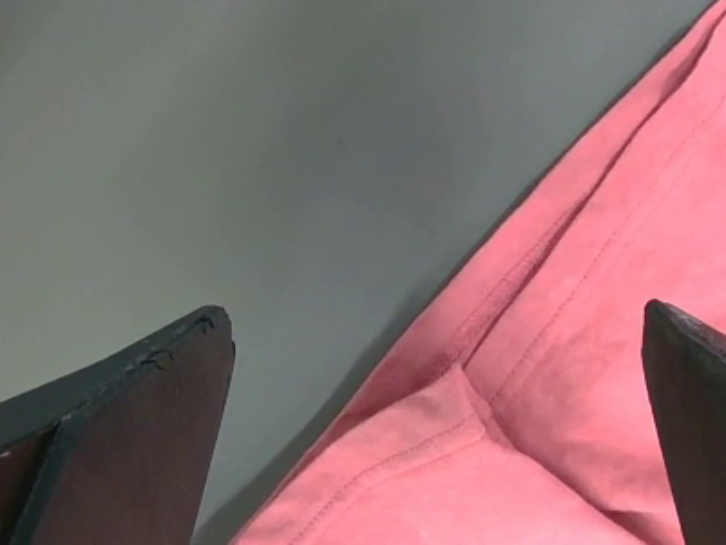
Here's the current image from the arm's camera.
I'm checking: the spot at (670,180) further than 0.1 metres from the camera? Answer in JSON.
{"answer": true}

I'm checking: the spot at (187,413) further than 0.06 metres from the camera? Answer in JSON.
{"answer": true}

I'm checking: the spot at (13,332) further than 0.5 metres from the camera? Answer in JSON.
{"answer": false}

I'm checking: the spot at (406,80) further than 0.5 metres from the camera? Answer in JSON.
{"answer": false}

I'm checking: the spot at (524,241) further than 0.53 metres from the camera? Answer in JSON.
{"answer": false}

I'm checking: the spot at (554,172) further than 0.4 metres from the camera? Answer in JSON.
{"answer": false}

